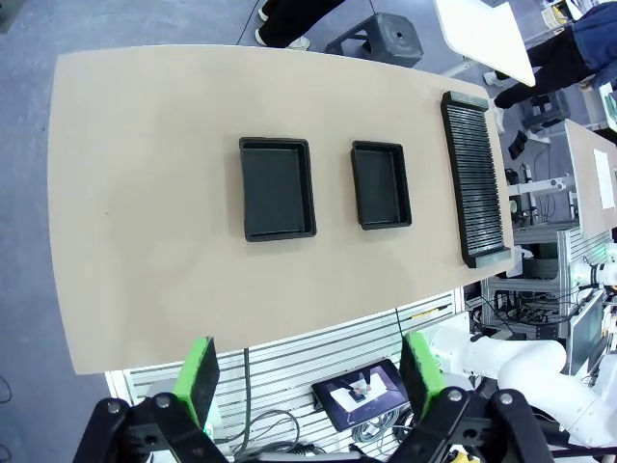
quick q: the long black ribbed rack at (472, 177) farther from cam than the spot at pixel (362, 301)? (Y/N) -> Y
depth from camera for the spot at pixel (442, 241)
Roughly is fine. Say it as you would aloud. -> Thirty-three inches
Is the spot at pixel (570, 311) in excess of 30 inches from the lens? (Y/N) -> Y
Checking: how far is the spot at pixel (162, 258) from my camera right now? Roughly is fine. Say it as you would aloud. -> Twenty-two inches
